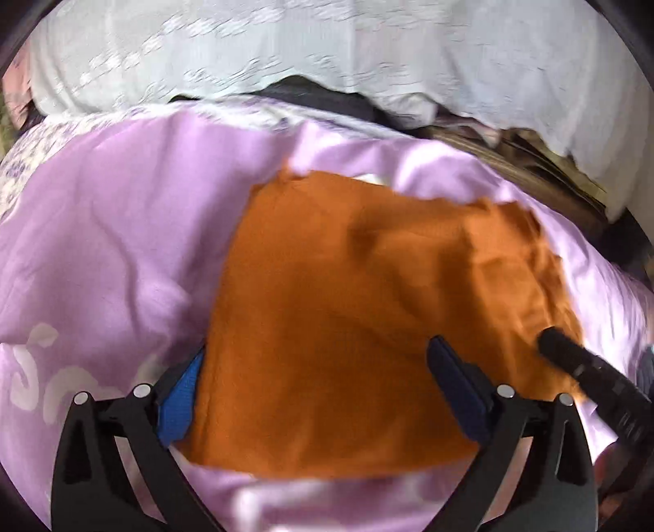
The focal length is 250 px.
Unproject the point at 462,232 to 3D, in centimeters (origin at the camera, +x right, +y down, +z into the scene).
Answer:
(10.5, -2.8, 16.9)

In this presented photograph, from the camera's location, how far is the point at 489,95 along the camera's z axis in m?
0.284

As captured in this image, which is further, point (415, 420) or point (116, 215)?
point (116, 215)

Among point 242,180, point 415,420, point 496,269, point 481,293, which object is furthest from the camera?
point 242,180

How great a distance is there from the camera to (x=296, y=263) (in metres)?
0.143

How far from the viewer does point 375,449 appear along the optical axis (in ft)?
0.301

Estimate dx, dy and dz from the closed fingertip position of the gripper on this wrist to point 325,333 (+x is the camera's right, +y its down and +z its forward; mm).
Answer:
(1, -2, -6)

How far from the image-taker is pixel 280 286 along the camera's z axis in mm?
132

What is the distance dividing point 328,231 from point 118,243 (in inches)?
5.93

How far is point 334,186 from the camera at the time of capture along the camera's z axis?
0.180m

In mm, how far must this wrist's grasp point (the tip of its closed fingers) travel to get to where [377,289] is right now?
42

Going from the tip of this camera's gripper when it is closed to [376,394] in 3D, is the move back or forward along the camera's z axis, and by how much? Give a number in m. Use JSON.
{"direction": "back", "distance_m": 0.022}

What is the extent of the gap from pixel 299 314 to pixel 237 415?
0.060m

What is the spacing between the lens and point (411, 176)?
0.222 meters

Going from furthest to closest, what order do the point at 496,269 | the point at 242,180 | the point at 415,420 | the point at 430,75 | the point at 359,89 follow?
1. the point at 359,89
2. the point at 430,75
3. the point at 242,180
4. the point at 496,269
5. the point at 415,420

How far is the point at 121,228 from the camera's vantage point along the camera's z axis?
13.9 cm

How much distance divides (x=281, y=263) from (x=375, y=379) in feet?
0.261

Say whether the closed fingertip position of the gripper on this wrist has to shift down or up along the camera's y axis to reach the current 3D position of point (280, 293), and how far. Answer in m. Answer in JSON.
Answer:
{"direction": "up", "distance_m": 0.022}

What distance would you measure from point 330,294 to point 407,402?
71 millimetres

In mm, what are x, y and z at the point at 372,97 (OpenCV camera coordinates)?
(84, -296, 356)

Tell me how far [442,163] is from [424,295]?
0.178 m

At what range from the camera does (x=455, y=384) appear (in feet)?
0.249

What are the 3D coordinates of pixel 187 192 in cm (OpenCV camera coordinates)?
(-10.8, -6.0, 17.1)

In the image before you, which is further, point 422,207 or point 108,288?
point 422,207

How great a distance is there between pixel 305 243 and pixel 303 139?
0.124m

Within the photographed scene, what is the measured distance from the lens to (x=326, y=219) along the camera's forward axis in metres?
0.165

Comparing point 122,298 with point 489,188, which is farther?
point 489,188
